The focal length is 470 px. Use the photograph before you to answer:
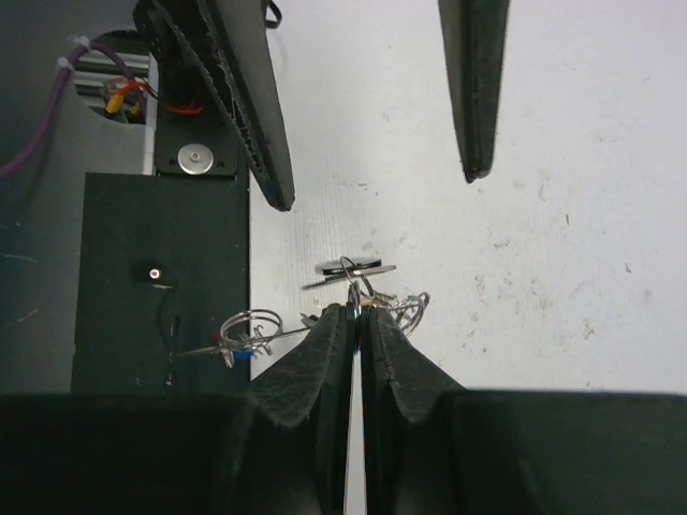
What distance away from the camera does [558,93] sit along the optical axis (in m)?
0.549

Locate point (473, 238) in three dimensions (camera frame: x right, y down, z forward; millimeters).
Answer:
(135, -19, 476)

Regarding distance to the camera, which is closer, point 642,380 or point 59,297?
point 59,297

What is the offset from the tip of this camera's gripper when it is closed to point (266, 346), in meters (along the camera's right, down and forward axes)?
(-0.069, 0.057, 0.250)

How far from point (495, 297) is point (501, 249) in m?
0.053

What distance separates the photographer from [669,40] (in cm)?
62.2

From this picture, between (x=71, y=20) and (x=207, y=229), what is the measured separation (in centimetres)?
22.8

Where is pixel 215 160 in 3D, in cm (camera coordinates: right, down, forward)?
(-11.5, -8.7, 42.4)

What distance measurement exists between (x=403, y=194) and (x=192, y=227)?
20.3cm

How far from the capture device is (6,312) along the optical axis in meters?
0.364

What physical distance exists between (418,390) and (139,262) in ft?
1.187

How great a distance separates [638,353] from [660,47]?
1.407ft

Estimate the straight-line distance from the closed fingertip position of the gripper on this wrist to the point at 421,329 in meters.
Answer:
0.303

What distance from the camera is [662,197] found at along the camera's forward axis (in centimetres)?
55.2

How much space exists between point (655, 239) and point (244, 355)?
48.8cm

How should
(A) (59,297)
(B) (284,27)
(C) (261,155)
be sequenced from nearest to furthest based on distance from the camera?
(C) (261,155) → (A) (59,297) → (B) (284,27)

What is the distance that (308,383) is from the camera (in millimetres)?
83

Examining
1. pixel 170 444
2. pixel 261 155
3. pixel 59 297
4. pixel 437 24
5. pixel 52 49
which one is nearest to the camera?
pixel 170 444

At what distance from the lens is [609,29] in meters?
0.597

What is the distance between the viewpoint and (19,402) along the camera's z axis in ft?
0.111

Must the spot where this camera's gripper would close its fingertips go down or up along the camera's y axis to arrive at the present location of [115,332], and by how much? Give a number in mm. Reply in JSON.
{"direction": "down", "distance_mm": 41}

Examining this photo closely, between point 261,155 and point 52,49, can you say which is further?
point 52,49

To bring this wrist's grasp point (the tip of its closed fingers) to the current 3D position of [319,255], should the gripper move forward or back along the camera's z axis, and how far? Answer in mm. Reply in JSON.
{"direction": "forward", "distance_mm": 284}

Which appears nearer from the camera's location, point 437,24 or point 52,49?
point 52,49

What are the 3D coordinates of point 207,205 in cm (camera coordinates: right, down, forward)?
(-11.9, -4.6, 41.8)

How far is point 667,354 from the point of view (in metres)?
0.502

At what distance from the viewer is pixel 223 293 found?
15.92 inches
